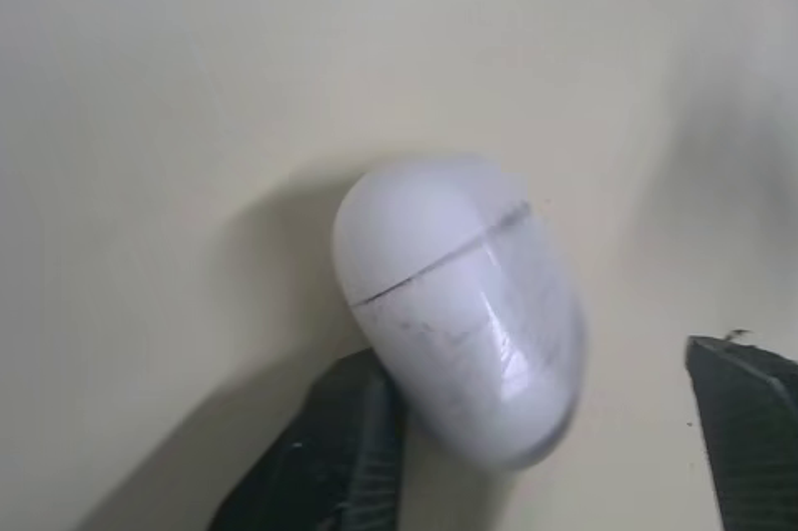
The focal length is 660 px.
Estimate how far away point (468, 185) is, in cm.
8.8
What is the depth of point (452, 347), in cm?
8.2
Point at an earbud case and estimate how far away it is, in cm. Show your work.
Position in the image: (460, 332)
Endpoints: (388, 166), (549, 450)
Size in the image = √((549 - 388)² + (450 - 166)²) = 326 px
Real size ≈ 4.3 cm
Depth = focal length × real size / size in the image = 660 × 4.3 / 326 = 8.7 cm
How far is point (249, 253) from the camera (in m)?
0.10
